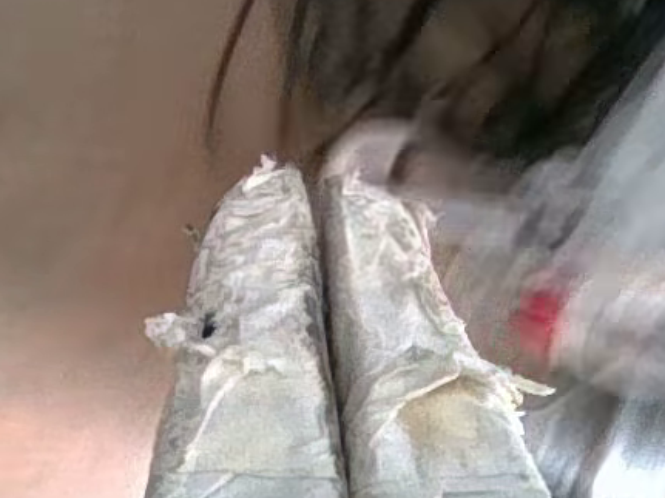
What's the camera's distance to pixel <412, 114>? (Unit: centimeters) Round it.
64 centimeters

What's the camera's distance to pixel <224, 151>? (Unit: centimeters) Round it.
55 centimeters

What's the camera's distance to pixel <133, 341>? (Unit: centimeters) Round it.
56 centimeters

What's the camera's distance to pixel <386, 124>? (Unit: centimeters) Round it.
62 centimeters

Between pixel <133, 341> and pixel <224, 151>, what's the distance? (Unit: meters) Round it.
0.12 meters

